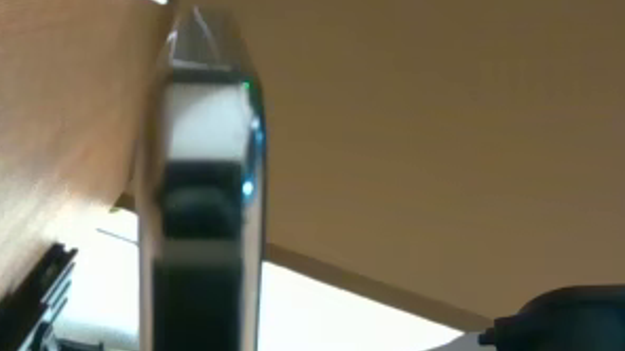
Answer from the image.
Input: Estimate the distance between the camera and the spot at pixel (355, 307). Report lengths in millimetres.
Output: 1028 millimetres
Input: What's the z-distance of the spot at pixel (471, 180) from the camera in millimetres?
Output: 896 millimetres
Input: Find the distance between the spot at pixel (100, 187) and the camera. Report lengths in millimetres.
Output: 725 millimetres
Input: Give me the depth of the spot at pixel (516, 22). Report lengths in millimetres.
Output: 845 millimetres
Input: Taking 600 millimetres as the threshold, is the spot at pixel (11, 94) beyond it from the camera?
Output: no
